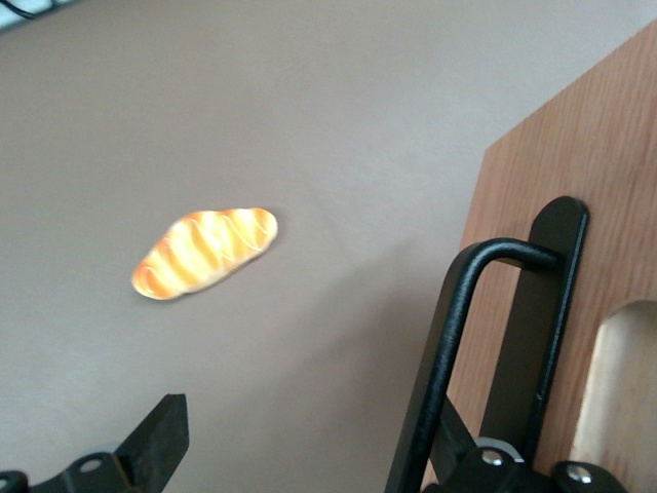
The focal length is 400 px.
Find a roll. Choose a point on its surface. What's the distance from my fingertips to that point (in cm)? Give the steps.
Where the fingertips would meet: at (301, 380), depth ≈ 16.3 cm
Roll: at (205, 252), depth ≈ 34.4 cm
Forward = object depth - fingertip depth = 34.4 - 16.3 = 18.1 cm
Right of the fingertips ≈ -9.6 cm
Down from the fingertips ≈ -5.3 cm
Total distance = √(forward² + right² + down²) = √(18.1² + (-9.6)² + (-5.3)²) = 21.2 cm
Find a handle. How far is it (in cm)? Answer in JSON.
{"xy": [443, 337], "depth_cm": 12.4}
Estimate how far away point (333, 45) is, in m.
0.406
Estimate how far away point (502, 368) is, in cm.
15.1
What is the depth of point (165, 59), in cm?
39.0
